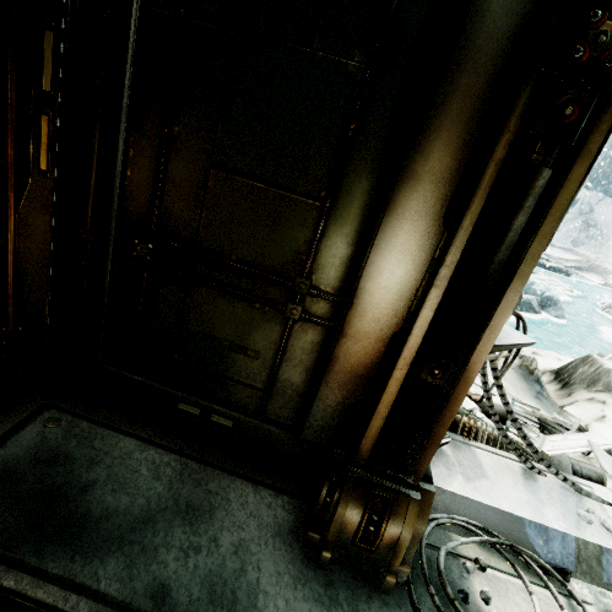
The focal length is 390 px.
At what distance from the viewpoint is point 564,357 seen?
727 centimetres

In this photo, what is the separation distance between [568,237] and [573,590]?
45.0m

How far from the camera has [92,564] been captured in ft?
4.73

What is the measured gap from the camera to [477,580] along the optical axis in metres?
1.89

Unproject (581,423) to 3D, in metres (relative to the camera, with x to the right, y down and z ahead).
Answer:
(2.66, 1.13, 3.91)

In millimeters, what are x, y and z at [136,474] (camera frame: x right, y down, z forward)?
(-796, 784, 1826)

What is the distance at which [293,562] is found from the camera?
5.54 feet

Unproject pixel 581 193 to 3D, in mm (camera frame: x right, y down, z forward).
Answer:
(29017, -11978, 42224)

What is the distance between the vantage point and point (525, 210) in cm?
133

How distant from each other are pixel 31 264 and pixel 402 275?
69.9 inches

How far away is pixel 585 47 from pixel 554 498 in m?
2.59

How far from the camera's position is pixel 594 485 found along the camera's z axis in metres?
2.87

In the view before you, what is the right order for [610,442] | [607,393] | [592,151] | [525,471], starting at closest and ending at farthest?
[592,151], [525,471], [610,442], [607,393]

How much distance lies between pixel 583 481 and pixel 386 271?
2.45 m

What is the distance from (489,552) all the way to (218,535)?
139 cm

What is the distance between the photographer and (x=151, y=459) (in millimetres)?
1923

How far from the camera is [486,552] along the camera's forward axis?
2051 mm

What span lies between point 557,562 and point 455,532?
56 centimetres

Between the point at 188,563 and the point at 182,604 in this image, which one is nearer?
the point at 182,604

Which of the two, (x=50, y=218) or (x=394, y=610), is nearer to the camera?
(x=394, y=610)

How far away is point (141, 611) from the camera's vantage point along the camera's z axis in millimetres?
1364

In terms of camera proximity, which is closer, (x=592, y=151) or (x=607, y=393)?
(x=592, y=151)

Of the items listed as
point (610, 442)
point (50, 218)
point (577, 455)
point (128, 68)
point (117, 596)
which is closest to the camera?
point (117, 596)
